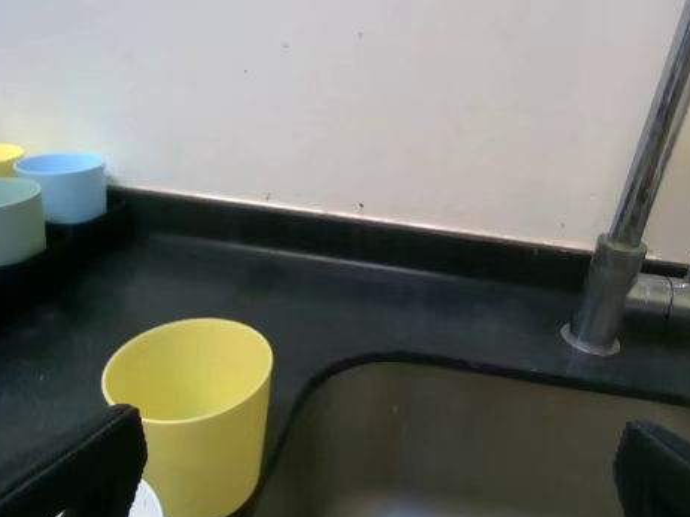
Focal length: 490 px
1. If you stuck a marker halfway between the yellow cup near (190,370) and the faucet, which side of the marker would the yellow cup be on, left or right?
Left.
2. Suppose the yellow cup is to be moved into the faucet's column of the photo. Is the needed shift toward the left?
No.
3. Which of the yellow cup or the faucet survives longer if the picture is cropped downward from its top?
The yellow cup.
